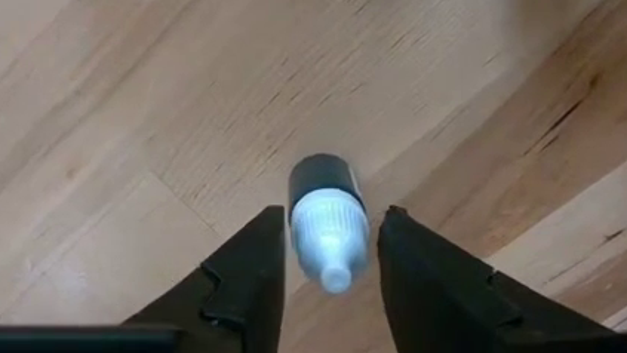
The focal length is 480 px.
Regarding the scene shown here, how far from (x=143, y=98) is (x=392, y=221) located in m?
0.071

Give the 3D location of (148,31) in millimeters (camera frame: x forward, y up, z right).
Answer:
(116, 36, -41)

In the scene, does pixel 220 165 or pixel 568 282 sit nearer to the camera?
pixel 220 165

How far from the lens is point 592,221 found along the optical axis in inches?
5.63

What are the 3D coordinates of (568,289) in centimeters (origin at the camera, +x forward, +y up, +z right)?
(15.2, -3.5, 7.8)

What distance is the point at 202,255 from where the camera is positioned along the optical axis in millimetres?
141

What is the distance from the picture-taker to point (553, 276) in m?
0.149

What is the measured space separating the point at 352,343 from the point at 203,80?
0.306 ft

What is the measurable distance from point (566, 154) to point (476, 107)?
0.030 meters

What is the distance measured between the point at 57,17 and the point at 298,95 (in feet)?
0.207

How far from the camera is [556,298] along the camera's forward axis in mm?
152

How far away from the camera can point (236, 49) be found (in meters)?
0.119

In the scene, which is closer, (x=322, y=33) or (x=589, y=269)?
(x=322, y=33)

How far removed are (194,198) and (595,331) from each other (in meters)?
0.100

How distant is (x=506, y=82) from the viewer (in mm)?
127

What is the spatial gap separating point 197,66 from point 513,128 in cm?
8.6

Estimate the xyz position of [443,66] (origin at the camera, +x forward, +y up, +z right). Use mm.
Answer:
(124, 29, 34)

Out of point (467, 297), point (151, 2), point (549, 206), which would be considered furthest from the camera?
point (549, 206)

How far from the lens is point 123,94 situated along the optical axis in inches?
4.79

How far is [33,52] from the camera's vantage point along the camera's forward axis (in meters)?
0.116

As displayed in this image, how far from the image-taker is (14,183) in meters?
0.128

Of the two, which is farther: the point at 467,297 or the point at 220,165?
the point at 220,165

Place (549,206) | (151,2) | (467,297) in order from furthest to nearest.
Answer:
1. (549,206)
2. (151,2)
3. (467,297)
